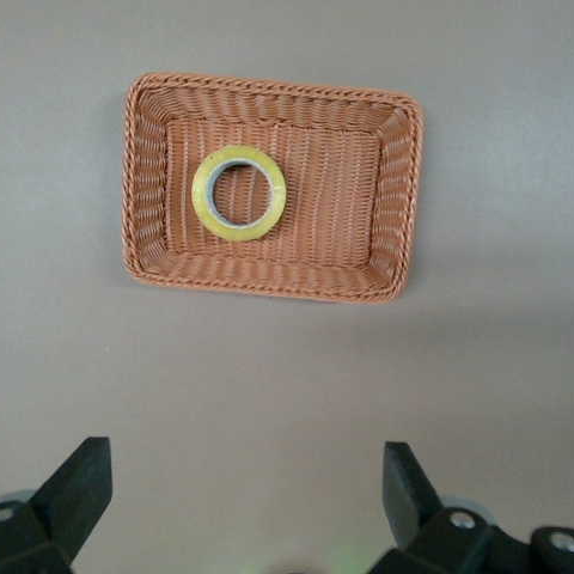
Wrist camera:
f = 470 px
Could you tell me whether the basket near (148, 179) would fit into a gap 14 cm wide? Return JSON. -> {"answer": false}
